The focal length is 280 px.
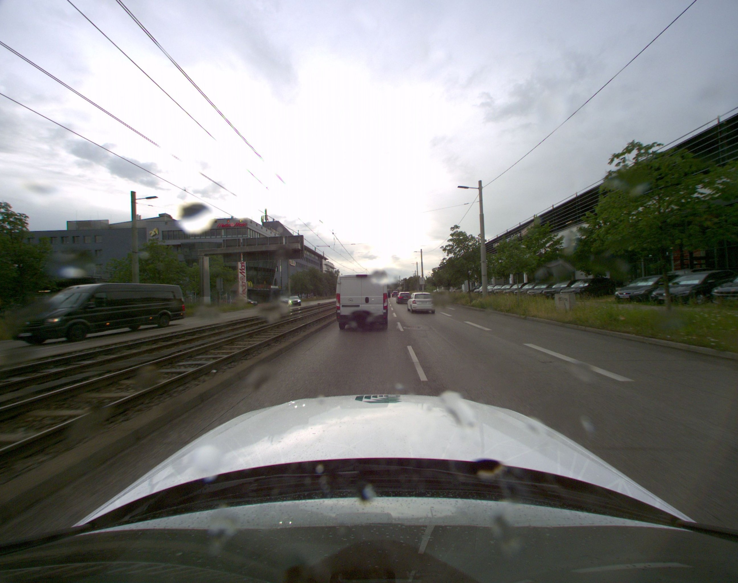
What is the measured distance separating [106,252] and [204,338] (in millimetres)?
83848

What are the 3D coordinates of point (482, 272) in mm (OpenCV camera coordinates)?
(10381, -1690, 26455)

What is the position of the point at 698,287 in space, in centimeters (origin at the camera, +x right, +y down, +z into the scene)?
(1567, -11, 1334)

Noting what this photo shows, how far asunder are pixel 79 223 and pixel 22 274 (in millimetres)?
71679

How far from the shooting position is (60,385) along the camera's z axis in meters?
4.88

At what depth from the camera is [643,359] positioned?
5876mm

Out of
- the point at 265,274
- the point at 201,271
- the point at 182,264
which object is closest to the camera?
the point at 182,264

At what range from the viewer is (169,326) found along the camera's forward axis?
54.9 ft

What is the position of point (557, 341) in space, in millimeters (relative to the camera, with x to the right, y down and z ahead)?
(5387, 1488, 8097)

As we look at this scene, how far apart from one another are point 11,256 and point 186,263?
13.4m

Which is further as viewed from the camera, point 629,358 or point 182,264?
point 182,264

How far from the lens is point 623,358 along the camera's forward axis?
19.6ft

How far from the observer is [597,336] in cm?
875

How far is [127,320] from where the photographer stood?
1405 centimetres

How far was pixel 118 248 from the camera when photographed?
2678 inches

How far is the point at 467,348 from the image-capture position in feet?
23.9

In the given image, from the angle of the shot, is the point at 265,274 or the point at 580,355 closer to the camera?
the point at 580,355

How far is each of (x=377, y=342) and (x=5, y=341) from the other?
19614mm

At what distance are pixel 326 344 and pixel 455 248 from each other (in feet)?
80.1

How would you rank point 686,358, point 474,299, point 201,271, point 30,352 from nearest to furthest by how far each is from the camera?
point 686,358, point 30,352, point 474,299, point 201,271

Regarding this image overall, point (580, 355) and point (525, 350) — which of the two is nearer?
point (580, 355)

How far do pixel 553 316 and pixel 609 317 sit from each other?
2933 millimetres

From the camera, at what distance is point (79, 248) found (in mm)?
67745
